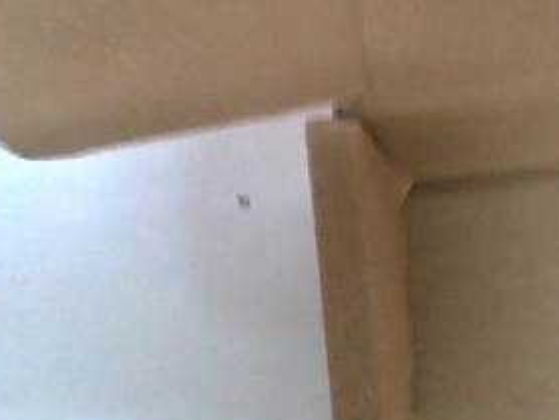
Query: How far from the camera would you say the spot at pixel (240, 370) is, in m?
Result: 0.175 meters
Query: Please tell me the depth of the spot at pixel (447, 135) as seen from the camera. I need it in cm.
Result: 14.5 centimeters
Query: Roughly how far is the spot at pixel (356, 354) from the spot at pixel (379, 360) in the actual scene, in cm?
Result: 0.5 centimeters
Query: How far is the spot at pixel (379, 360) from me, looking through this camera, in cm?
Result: 12.4 centimeters
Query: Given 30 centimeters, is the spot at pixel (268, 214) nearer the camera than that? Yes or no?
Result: Yes
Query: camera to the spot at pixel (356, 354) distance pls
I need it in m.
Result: 0.121 meters
